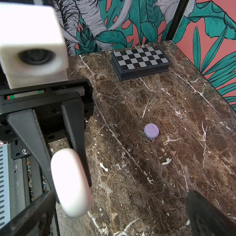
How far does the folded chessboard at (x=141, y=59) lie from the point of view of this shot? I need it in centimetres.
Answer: Approx. 57.1cm.
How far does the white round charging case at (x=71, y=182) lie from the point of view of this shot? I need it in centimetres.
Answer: Approx. 8.9cm.
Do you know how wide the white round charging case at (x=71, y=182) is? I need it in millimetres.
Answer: Approx. 22mm.
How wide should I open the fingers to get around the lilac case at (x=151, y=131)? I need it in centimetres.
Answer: Approx. 5.1cm.
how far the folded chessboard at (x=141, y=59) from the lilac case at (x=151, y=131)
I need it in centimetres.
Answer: Approx. 31.4cm.
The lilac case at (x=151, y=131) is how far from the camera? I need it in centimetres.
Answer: Approx. 43.0cm.
